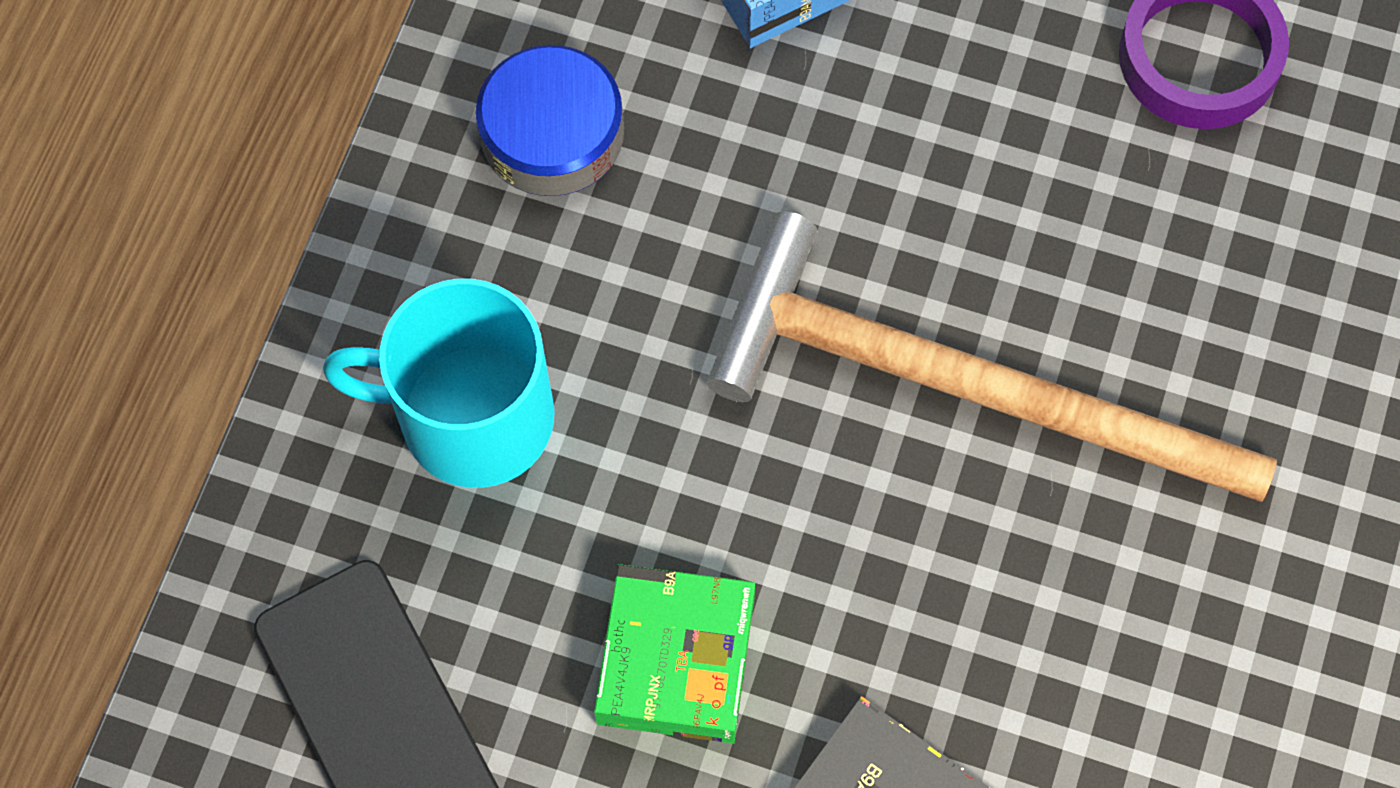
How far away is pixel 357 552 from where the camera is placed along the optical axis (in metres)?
1.347

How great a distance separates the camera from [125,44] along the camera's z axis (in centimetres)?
233.3

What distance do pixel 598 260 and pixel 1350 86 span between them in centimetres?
45.8

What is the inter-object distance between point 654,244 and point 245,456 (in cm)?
26.3

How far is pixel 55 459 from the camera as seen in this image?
7.158 feet

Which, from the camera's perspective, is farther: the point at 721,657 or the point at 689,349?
the point at 689,349

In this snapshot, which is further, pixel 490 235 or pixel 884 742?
pixel 490 235

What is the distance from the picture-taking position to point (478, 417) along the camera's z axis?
1371 mm

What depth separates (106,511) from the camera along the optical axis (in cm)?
216.3

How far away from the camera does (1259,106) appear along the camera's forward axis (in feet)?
4.706

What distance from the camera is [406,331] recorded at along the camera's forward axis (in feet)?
4.329

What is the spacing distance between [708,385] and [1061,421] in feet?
0.648

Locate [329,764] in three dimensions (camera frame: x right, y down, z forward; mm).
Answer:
(-197, 197, 1296)

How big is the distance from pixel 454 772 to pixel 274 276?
103.3cm

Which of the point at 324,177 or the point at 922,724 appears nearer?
the point at 922,724

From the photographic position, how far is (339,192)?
4.680 feet

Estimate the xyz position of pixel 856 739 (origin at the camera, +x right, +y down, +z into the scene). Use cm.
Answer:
(8.3, 18.3, 128.7)
